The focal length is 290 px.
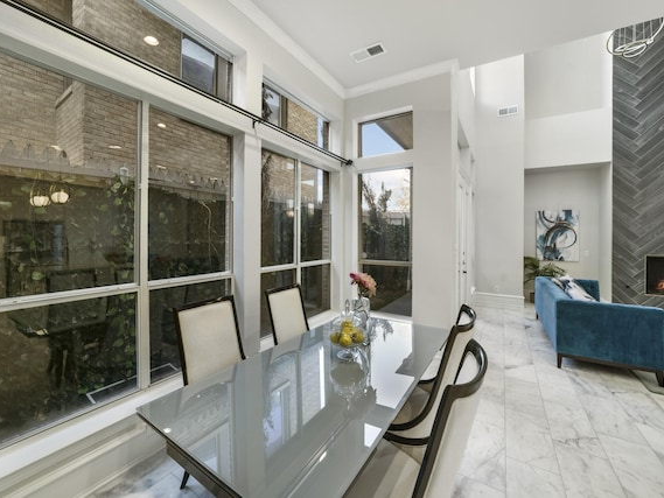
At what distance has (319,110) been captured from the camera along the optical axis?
12.4 ft

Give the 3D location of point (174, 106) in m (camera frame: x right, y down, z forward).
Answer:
(-1.14, -1.04, 2.17)

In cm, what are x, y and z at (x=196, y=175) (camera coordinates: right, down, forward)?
(-112, -62, 248)

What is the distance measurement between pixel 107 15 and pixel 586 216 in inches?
322

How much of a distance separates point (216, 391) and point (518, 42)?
161 inches

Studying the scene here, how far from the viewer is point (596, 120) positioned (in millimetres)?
5451

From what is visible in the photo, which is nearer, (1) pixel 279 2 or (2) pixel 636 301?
(1) pixel 279 2

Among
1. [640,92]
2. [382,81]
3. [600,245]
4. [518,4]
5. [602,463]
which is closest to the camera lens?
[602,463]

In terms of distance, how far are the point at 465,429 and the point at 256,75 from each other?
10.0ft

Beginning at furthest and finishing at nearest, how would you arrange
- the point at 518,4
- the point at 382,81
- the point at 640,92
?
the point at 640,92 > the point at 382,81 > the point at 518,4

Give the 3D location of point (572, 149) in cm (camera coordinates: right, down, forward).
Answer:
(497, -205, 565)

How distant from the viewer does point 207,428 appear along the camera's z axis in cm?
117

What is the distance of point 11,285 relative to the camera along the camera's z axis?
162 centimetres

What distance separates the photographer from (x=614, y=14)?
2446 millimetres

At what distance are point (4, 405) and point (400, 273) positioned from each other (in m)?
3.52

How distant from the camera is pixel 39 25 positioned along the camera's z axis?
1.58m

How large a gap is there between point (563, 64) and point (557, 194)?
2.79 metres

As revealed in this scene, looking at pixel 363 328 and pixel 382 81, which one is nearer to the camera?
pixel 363 328

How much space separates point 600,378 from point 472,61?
3.79 metres

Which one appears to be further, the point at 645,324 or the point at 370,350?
the point at 645,324

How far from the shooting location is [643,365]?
8.82ft

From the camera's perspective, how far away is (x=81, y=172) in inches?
73.2

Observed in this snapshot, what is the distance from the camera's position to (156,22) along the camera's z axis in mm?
2231
